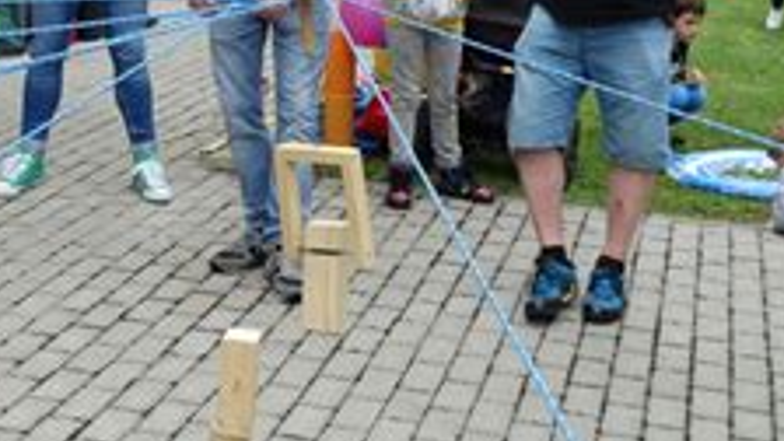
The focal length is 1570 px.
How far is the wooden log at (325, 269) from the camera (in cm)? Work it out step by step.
Opposite edges: (327, 218), (325, 333)
True size ≈ 33.3 cm
Size in pixels = √((327 − 325)² + (333 − 218)²) = 115 px
Distance from the camera = focal length × true size ÷ size in pixels = 1570 × 33.3 ÷ 115 = 454.6 cm
